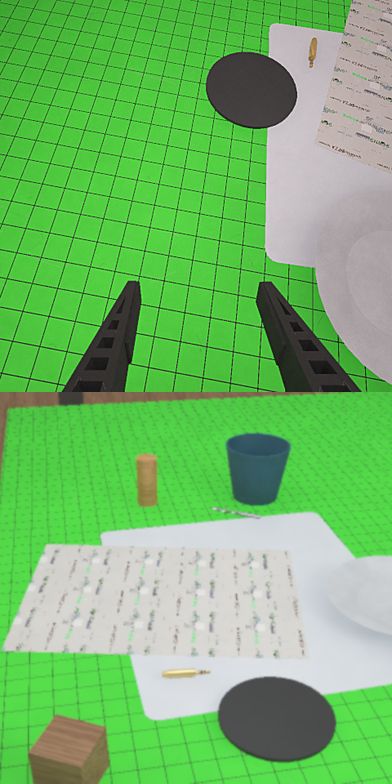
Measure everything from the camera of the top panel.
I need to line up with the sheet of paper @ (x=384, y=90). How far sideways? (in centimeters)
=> 22.4cm right
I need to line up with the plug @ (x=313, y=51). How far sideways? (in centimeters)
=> 14.3cm right
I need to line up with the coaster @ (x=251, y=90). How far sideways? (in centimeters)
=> 6.7cm right
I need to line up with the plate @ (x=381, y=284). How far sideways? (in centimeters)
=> 16.4cm right
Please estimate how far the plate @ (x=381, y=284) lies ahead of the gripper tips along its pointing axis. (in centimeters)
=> 6.4cm
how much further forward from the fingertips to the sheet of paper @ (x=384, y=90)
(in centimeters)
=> 21.9cm
